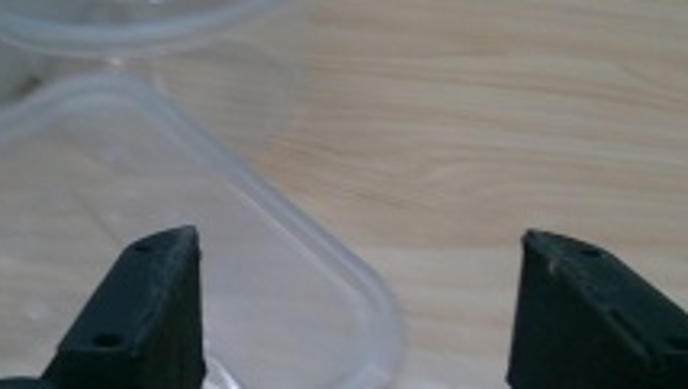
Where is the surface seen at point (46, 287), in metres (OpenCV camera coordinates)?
(-0.092, 0.029, 0.209)

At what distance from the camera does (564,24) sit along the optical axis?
305 millimetres

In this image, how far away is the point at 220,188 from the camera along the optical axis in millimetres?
239

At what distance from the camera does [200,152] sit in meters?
0.252

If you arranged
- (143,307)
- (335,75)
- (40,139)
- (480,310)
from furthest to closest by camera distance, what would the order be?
(335,75) → (40,139) → (480,310) → (143,307)

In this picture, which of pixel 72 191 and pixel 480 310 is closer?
pixel 480 310

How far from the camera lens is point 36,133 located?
0.261 m

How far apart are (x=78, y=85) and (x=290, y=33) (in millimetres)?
91

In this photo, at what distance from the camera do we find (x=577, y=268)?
0.091 m

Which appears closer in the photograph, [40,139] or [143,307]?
[143,307]

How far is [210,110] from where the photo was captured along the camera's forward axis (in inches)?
10.58

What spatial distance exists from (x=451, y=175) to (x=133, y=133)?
118 millimetres

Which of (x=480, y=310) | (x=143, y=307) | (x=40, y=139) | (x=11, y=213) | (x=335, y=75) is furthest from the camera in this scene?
(x=335, y=75)

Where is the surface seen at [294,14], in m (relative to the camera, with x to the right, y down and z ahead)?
(-0.022, -0.079, 0.315)

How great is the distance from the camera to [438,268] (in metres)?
0.214

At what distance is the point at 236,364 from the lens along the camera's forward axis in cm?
19.0

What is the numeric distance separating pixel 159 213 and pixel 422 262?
0.290 feet

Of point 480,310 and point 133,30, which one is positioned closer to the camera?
point 480,310

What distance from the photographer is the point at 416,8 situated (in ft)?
1.041

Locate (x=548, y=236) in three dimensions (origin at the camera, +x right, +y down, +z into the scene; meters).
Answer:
(0.029, 0.006, 0.101)

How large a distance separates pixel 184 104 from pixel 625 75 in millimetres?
170

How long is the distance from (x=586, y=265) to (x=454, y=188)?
14.7 centimetres

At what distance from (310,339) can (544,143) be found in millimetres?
114
